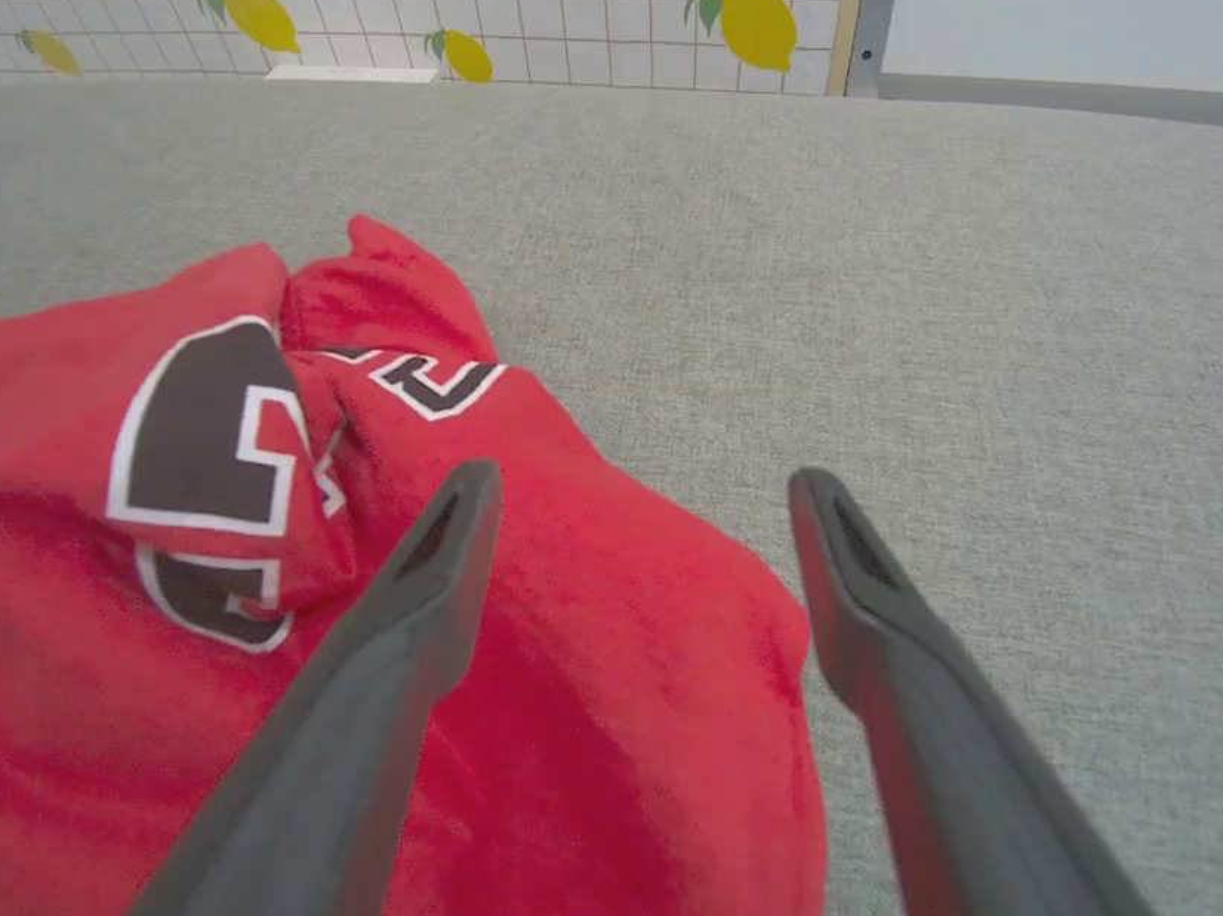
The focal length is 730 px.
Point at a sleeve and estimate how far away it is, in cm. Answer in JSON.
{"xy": [376, 299], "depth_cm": 20.6}
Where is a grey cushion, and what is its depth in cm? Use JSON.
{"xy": [1160, 351], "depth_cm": 22.3}
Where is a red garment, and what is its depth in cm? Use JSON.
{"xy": [126, 447], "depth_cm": 12.8}
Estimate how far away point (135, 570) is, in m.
0.133
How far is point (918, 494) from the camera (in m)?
0.190
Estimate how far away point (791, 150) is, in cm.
30.7
